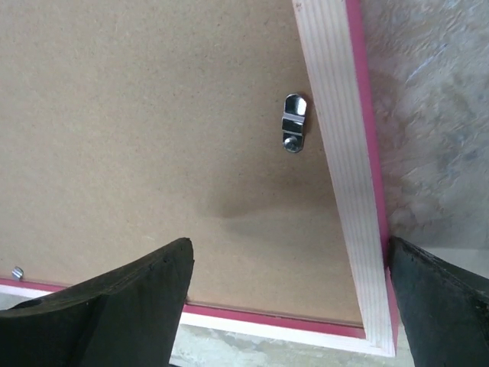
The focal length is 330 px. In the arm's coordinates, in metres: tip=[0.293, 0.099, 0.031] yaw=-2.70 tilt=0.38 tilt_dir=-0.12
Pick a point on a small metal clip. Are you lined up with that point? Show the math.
Small metal clip: at (295, 101)
Where the gripper would land: (298, 228)
Error right in the picture ≈ -0.001 m
Error up in the picture ≈ 0.063 m
Picture right, in the arm's axes = (cos(yaw), sin(yaw)) = (cos(-2.70), sin(-2.70)) = (-0.904, -0.427)
Picture up, in the arm's axes = (-sin(yaw), cos(yaw)) = (0.427, -0.904)
Move = error right × picture right + error up × picture up = -0.001 × (-0.904, -0.427) + 0.063 × (0.427, -0.904) = (0.028, -0.057) m
Target = tip + move = (0.293, 0.099) + (0.028, -0.057) = (0.321, 0.042) m
Length of the move = √(0.028² + (-0.057)²) = 0.064 m
Lined up (within 0.02 m)? 0.064 ≥ 0.02, so no
